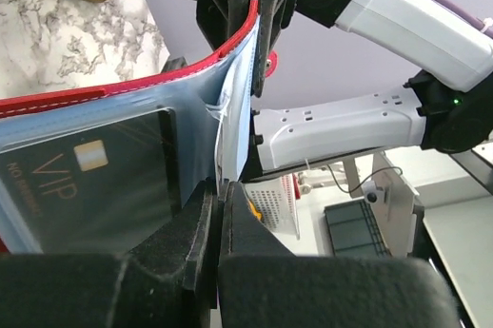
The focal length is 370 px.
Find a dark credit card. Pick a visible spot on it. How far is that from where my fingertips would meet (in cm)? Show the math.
Where the fingertips would meet: at (221, 189), depth ≈ 14.9 cm
Dark credit card: at (96, 189), depth ≈ 12.9 cm
Forward = object depth - fingertip depth = 12.9 - 14.9 = -2.0 cm
Right of the fingertips ≈ -4.2 cm
Down from the fingertips ≈ -0.2 cm
Total distance = sqrt(forward^2 + right^2 + down^2) = sqrt((-2.0)^2 + (-4.2)^2 + (-0.2)^2) = 4.7 cm
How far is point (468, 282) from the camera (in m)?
2.57
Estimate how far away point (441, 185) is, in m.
2.87
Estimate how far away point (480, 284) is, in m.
2.54
